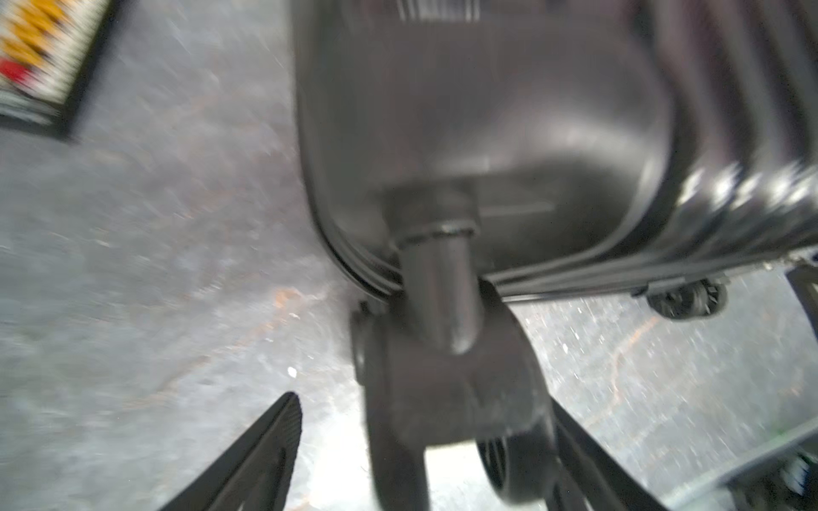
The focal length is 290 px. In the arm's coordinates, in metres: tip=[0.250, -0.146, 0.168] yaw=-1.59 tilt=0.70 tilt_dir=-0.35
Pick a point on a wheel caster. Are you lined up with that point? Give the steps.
Wheel caster: pixel (688, 295)
Going straight down, the gripper lands at: (361, 348)
Offset right in the picture ~ 0.328 m
Offset up in the picture ~ 0.042 m
Picture right, in the arm's axes = (cos(yaw), sin(yaw)) = (cos(-1.59), sin(-1.59)) = (-0.019, -1.000)
Picture up, in the arm's axes = (-sin(yaw), cos(yaw)) = (1.000, -0.019)
Move = offset right * picture right + offset up * picture up = 0.328 * (-0.019, -1.000) + 0.042 * (1.000, -0.019) = (0.036, -0.329) m
New position = tip + move = (0.250, -0.146) + (0.036, -0.329) = (0.286, -0.475) m
Length of the move = sqrt(0.036**2 + (-0.329)**2) = 0.331 m
Lined up (within 0.02 m)? 0.331 >= 0.02, so no
